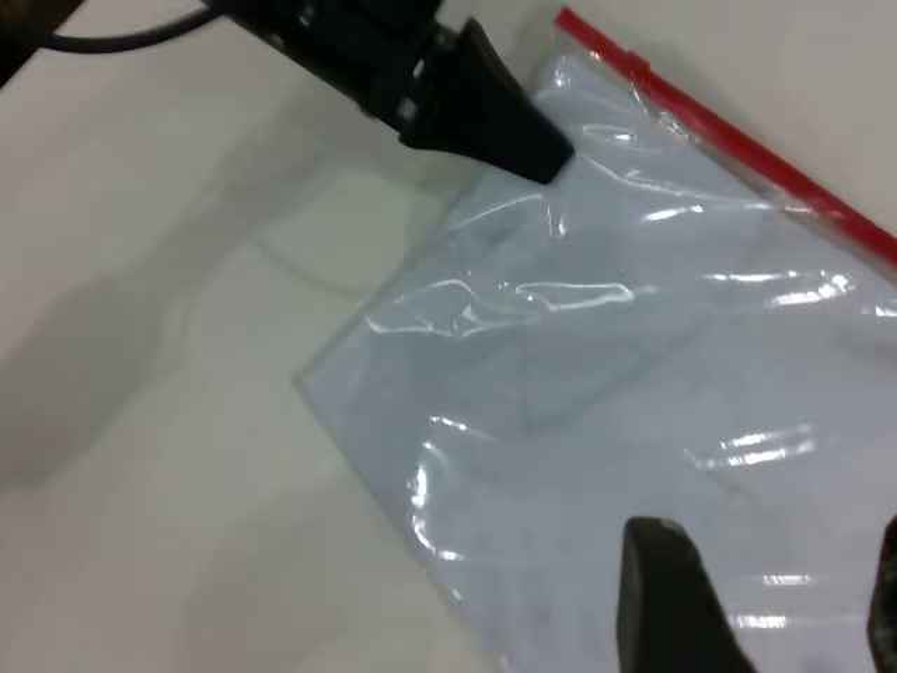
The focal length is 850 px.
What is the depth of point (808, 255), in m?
0.358
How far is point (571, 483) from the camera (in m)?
0.359
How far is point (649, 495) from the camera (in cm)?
34.2
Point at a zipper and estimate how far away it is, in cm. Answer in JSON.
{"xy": [729, 140], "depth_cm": 39.7}
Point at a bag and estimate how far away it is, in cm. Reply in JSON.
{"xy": [603, 407], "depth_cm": 36.6}
